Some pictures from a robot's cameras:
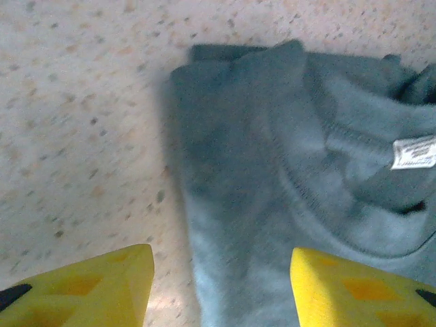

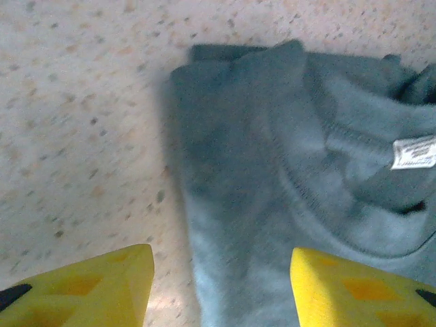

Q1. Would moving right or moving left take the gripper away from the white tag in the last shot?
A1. Left

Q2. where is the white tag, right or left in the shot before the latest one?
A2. Right

